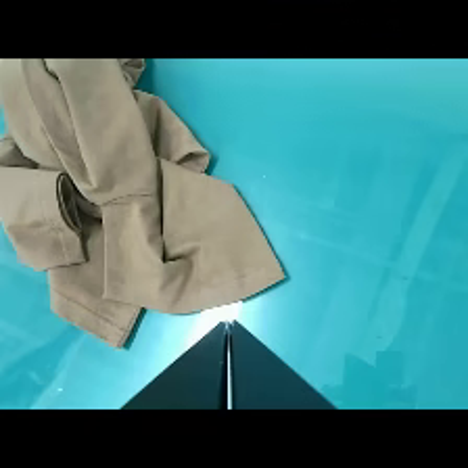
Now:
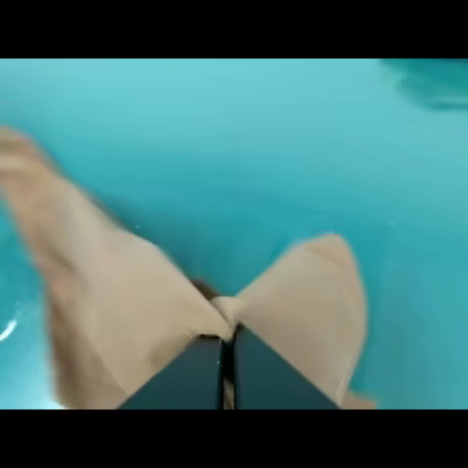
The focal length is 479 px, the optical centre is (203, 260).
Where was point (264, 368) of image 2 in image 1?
on the gripper
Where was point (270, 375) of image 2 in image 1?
on the gripper
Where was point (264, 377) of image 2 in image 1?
on the gripper
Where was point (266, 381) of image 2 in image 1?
on the gripper
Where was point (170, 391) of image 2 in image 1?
on the gripper
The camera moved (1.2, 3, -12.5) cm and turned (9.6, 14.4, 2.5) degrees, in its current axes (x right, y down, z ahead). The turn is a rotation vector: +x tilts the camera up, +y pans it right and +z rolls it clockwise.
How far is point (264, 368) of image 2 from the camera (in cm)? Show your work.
Match in image 1: it moves with the camera, so can't triangulate
Depth by eye: about 12.5 cm
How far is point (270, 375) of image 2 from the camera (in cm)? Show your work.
Match in image 1: it moves with the camera, so can't triangulate
Depth by eye: about 12.1 cm
